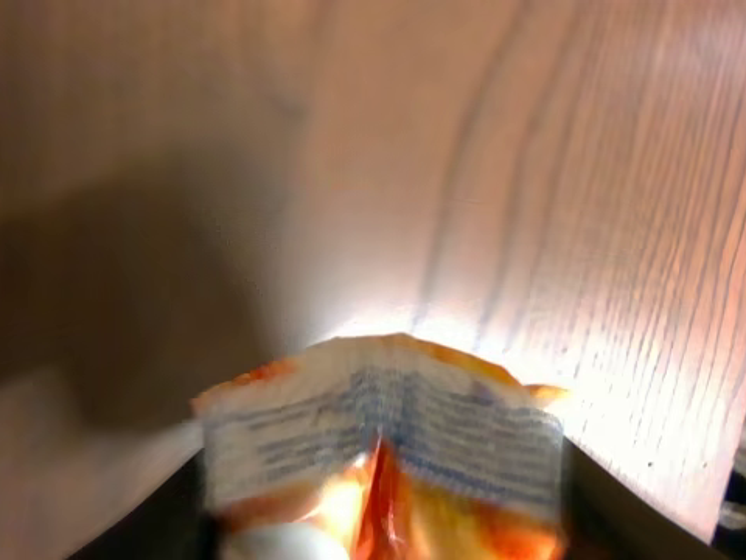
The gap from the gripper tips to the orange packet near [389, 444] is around 3 cm.
